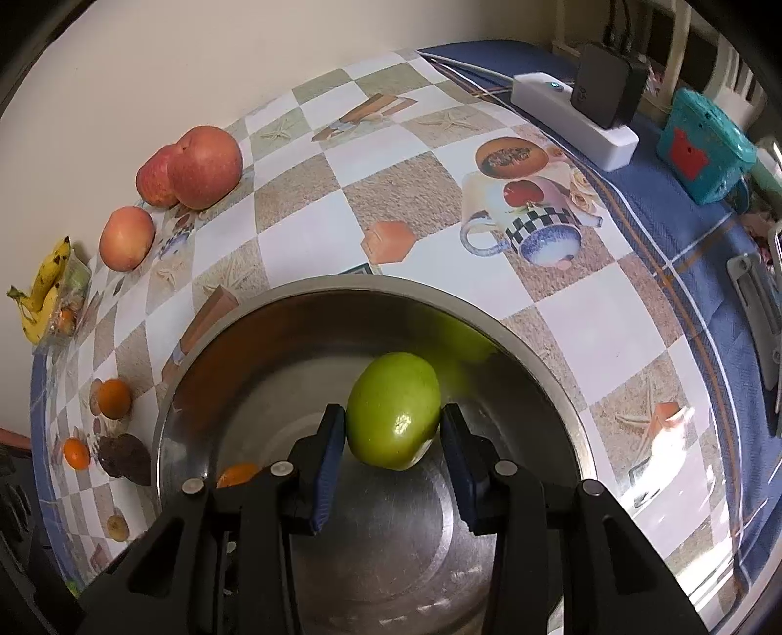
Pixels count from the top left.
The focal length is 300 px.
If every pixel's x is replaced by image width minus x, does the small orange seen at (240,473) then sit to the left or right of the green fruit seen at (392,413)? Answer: right
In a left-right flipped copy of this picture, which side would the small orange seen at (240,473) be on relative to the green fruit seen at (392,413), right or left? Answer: right
